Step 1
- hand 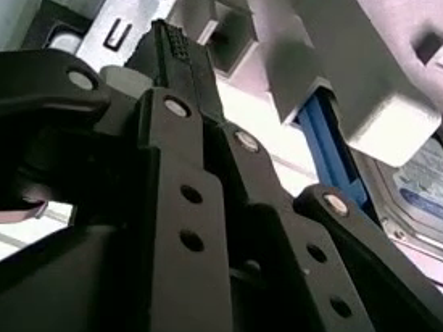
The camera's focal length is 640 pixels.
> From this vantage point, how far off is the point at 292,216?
106 mm
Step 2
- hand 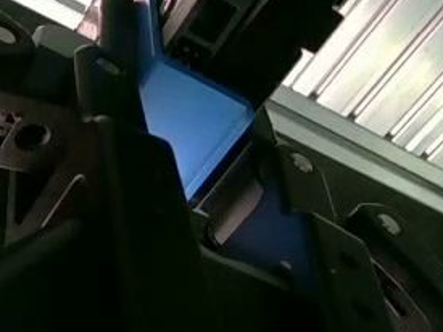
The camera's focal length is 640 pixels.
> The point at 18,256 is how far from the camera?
75 mm
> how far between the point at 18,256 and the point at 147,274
15 mm
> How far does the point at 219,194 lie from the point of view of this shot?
137 mm
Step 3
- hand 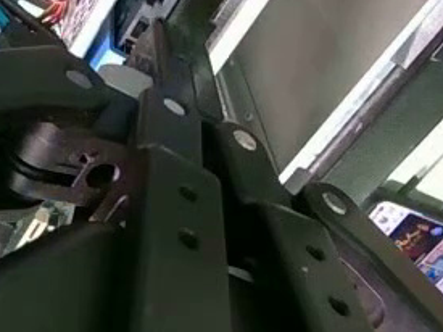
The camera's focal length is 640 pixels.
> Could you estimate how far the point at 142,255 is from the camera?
78 mm
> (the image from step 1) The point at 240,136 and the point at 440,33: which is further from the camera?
The point at 440,33
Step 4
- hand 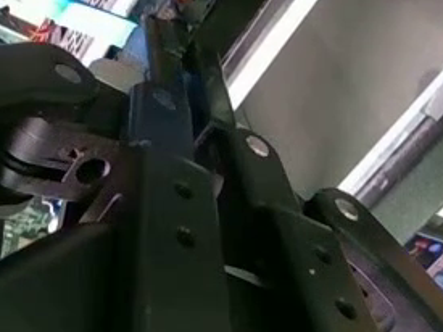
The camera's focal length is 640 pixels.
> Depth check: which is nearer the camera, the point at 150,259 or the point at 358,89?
The point at 150,259
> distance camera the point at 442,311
108 mm
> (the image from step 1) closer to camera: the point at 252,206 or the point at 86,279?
The point at 86,279
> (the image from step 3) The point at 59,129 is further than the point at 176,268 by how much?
26 mm
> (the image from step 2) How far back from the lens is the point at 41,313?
70 mm
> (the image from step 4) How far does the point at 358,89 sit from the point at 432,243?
250 mm
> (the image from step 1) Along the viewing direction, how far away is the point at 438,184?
347 mm
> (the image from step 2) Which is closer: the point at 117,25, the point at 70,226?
The point at 70,226
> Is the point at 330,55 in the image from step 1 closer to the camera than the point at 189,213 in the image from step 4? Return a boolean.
False
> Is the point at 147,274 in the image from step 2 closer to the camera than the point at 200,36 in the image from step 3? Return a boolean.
True
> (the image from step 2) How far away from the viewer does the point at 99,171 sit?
88 mm
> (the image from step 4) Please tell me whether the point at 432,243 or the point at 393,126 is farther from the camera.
The point at 432,243
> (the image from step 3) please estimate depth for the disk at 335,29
265 mm
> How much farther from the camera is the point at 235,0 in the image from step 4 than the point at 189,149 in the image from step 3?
50 mm
